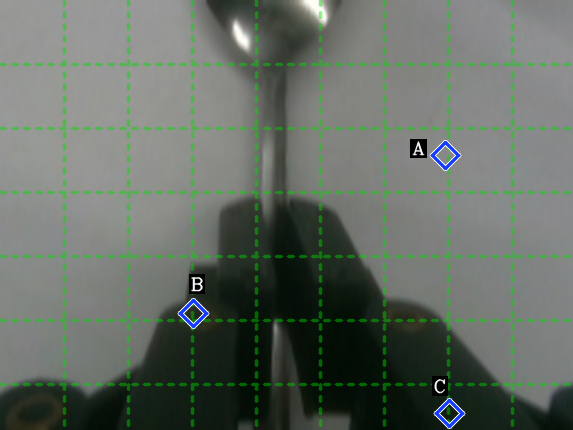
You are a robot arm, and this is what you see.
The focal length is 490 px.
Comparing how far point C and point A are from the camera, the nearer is point C.
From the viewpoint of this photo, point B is seven centimetres away.
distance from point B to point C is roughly three centimetres
